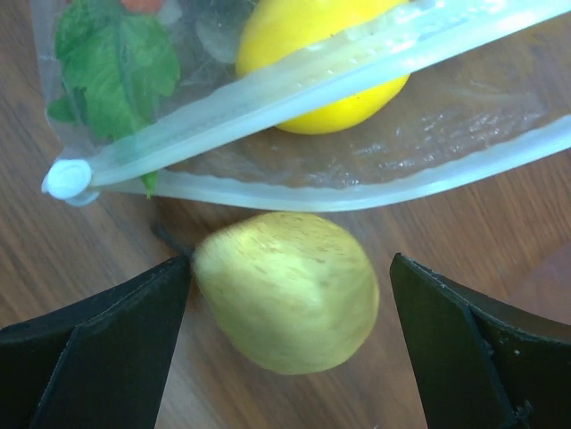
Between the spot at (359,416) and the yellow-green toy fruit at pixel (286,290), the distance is 135 millimeters.
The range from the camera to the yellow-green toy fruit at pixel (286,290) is 135 millimeters.
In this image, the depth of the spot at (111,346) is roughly 86 millimeters.
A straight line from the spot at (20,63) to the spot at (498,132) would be 280 millimeters long.
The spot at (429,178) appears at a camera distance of 222 millimeters.
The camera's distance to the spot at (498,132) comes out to 229 millimeters.
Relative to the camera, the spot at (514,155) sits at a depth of 232 millimeters.
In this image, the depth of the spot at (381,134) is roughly 214 millimeters.
